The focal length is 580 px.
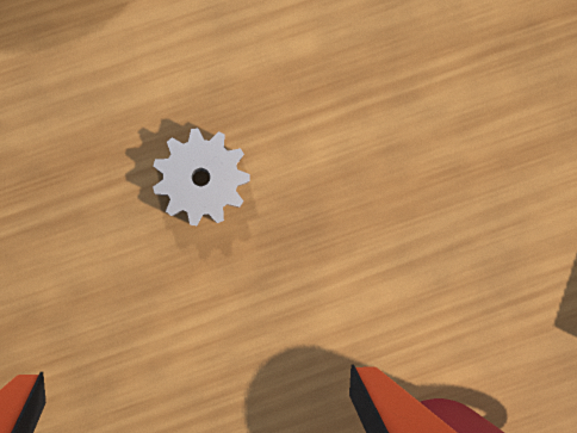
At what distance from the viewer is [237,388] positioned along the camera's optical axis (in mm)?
346

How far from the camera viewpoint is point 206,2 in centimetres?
34.4

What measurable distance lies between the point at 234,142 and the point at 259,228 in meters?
0.053

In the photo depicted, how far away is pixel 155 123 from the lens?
340mm

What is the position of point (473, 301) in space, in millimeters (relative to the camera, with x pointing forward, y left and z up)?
(367, -109, -50)

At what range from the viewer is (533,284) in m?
0.372

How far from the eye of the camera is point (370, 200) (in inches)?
14.10

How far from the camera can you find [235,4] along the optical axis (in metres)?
0.347

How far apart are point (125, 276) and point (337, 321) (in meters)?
0.129

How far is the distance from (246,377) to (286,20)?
214mm

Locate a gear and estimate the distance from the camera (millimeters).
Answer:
[200, 160], 322 millimeters

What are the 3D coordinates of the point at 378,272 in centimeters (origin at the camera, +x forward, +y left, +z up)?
(35.9, -5.2, -3.3)

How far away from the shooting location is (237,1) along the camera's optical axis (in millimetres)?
347

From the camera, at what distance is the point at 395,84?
36.1 centimetres

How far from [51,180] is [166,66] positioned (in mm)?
96
